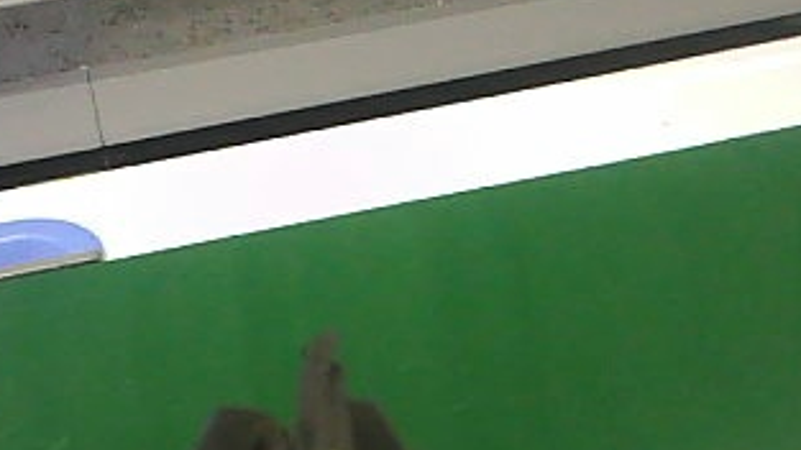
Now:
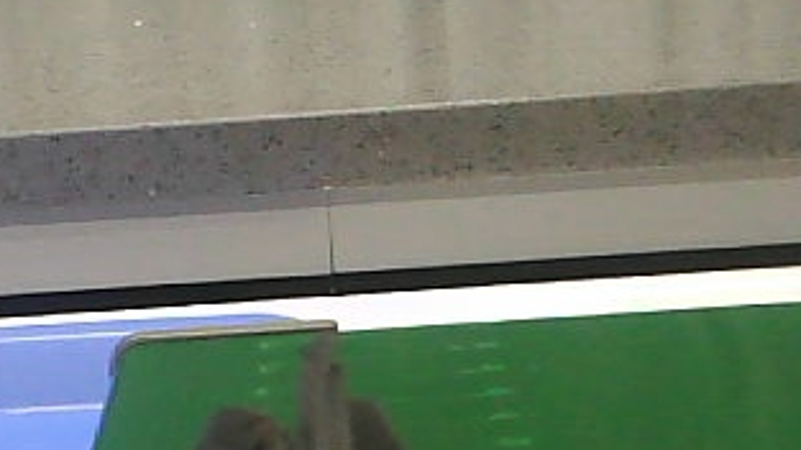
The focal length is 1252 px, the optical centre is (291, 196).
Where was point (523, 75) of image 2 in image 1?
out of view
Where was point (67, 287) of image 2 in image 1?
out of view
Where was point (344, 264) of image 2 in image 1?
[113, 136]
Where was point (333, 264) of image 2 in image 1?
[102, 137]
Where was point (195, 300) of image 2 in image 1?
out of view
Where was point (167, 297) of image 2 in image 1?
out of view
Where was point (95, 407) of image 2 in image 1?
out of view
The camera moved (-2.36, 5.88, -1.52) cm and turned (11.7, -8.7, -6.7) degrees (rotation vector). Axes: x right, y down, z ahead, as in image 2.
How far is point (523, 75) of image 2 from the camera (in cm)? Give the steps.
In image 1: out of view, so can't triangulate
Depth ≈ 62.9 cm
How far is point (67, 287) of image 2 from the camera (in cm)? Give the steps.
In image 1: out of view, so can't triangulate
Depth ≈ 63.5 cm
